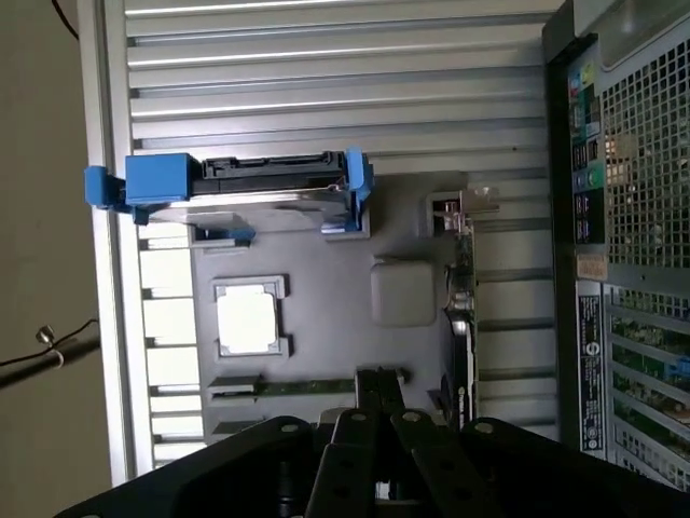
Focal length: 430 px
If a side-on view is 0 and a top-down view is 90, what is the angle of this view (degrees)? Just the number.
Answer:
88
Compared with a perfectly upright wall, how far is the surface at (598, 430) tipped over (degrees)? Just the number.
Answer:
83
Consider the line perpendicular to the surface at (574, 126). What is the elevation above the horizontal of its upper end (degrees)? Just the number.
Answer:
7
